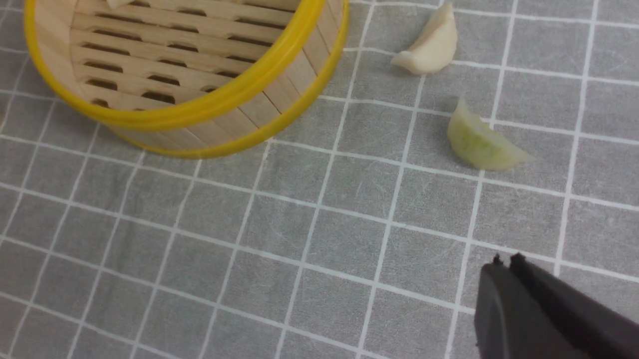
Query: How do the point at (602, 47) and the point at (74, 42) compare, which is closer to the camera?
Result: The closer one is the point at (602, 47).
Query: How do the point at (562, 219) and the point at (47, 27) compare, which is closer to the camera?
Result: The closer one is the point at (562, 219).
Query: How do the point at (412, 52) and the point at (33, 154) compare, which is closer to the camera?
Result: The closer one is the point at (412, 52).
